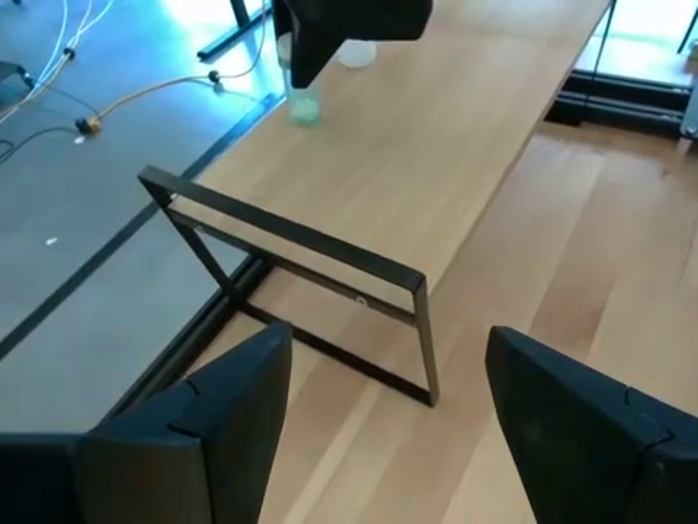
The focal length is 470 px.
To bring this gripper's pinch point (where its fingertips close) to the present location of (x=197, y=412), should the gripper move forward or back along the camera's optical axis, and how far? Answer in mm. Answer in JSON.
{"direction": "back", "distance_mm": 45}

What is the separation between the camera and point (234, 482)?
70 mm

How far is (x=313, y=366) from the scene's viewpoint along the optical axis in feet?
1.313

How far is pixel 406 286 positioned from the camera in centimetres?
21.9

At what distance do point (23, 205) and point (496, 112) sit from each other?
231.6 centimetres

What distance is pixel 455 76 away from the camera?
0.380 m

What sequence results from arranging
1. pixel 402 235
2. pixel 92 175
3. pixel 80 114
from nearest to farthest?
pixel 402 235 → pixel 92 175 → pixel 80 114

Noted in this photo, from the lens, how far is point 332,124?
0.363 metres

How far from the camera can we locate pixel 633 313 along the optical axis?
384mm

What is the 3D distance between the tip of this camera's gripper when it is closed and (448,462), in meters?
0.264

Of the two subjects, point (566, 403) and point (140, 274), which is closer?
point (566, 403)

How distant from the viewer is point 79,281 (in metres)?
1.717

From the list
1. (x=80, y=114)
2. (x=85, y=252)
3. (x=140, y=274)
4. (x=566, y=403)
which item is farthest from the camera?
(x=80, y=114)

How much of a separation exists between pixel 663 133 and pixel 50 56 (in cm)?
353.3

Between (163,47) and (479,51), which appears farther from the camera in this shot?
(163,47)

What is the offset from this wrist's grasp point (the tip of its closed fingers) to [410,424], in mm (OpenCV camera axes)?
(37, 103, 247)

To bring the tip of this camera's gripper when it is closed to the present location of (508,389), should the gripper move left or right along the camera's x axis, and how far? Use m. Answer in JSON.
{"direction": "right", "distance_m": 0.021}

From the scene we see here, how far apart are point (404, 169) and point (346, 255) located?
109 mm

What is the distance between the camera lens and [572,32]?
1.296 ft

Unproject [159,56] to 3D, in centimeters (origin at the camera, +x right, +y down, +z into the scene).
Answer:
(-112.5, -121.9, 277.8)

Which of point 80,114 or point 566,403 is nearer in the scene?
point 566,403

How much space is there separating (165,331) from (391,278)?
1.441 meters

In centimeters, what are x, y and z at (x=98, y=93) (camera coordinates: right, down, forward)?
(-139.6, -93.4, 260.4)

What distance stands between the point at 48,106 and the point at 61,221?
1.052m

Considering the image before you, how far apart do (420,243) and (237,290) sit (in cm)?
22.5

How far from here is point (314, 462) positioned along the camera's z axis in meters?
0.349

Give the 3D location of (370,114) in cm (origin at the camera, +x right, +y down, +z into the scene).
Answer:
(1.6, -11.4, 36.4)
